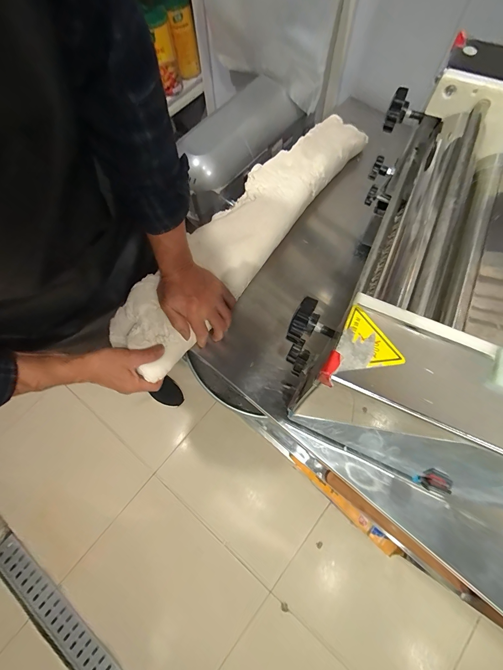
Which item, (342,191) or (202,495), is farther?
(202,495)

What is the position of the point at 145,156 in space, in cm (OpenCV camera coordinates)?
(-12.4, -21.0, 36.5)

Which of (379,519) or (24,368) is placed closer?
(24,368)

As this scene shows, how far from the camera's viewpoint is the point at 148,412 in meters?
1.403

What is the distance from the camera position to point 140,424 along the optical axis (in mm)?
1368

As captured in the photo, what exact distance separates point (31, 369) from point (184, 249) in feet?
0.987

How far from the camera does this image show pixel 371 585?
1128 millimetres

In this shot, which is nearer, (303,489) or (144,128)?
(144,128)

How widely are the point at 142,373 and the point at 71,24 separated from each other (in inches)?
17.45

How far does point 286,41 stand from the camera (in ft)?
2.539

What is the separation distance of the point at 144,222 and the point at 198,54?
0.971 m

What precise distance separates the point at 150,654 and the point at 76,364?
1.305 meters

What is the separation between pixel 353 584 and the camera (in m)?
1.124

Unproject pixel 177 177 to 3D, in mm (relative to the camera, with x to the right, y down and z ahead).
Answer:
(-100, -213, 417)

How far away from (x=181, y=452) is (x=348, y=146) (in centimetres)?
125.1

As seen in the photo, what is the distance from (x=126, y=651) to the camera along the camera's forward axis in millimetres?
1101

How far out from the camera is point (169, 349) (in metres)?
0.552

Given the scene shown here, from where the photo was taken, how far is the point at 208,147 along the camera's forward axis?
2.783 feet

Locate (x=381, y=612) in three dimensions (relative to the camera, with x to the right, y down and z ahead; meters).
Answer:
(0.468, 1.000, 1.116)

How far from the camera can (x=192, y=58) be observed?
3.373 feet

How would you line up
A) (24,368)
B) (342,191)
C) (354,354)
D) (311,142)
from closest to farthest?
(354,354)
(24,368)
(311,142)
(342,191)

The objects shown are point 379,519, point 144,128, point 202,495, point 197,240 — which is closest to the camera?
point 144,128

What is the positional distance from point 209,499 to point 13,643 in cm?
87.0
